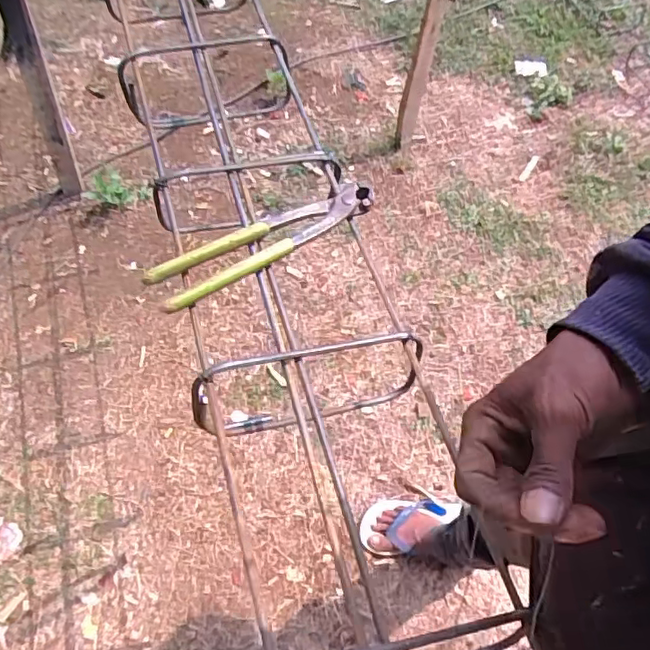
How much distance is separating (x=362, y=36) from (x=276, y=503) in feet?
5.633

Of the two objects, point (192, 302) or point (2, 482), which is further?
point (2, 482)

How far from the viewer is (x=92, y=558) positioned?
1.192m

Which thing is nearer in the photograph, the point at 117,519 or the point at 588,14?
the point at 117,519

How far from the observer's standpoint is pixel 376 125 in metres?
1.867

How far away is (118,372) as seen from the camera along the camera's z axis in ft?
4.532

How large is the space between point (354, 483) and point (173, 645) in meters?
0.465

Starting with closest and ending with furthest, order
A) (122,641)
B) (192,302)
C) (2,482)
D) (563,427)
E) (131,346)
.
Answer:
(563,427) → (192,302) → (122,641) → (2,482) → (131,346)

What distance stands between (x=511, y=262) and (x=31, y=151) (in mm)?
1462

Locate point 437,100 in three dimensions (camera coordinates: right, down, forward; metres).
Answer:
(0.375, -0.749, 1.978)

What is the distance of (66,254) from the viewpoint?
1.549 meters

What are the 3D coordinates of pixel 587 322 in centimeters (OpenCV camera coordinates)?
(14.4, -0.1, 32.5)

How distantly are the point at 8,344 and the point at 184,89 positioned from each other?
1.114m

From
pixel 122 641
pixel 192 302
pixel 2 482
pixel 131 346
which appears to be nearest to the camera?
pixel 192 302

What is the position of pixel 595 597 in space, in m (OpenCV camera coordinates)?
(0.161, 0.162, 0.354)

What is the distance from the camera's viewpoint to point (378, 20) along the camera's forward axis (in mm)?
2214

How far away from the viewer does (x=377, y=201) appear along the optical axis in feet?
5.570

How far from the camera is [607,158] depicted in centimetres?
186.6

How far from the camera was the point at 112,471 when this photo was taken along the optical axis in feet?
4.181

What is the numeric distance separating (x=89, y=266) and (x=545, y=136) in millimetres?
1459

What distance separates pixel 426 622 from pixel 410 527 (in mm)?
178

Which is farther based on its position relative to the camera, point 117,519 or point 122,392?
point 122,392

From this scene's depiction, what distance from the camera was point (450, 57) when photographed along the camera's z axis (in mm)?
2093
